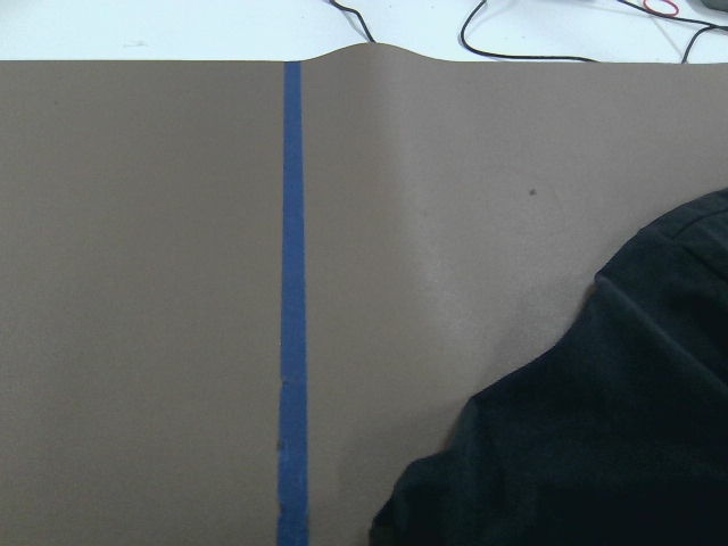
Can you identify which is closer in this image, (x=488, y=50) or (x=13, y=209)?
(x=13, y=209)

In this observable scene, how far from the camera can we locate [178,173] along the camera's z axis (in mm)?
264

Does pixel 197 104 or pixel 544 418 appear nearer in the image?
pixel 544 418

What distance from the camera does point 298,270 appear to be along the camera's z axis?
0.233 m

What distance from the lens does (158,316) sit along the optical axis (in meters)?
0.215

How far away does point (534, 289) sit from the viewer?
234 mm

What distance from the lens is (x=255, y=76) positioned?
31.5 centimetres

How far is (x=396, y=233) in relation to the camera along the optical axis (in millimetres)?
248

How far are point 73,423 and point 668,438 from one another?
0.700 ft

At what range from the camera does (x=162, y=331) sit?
211 millimetres

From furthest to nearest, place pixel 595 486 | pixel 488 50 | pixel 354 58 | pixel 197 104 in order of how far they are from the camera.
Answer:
1. pixel 488 50
2. pixel 354 58
3. pixel 197 104
4. pixel 595 486

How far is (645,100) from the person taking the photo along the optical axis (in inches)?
12.73

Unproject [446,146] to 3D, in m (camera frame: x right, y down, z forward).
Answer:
(0.044, -0.071, 0.287)

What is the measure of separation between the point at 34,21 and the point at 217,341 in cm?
50.4

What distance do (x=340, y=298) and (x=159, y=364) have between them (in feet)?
0.249

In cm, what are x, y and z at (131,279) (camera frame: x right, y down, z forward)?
(-9.9, 0.1, 22.5)

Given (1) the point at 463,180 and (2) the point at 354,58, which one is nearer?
(1) the point at 463,180

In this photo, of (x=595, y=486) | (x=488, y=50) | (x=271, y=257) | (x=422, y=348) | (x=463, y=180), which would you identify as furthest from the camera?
(x=488, y=50)

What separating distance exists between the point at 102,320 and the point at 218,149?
0.356 ft

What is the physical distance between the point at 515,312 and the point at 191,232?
14.9 centimetres

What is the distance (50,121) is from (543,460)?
0.290m

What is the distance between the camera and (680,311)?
8.78 inches

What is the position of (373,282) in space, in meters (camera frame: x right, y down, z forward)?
(0.004, 0.003, 0.231)
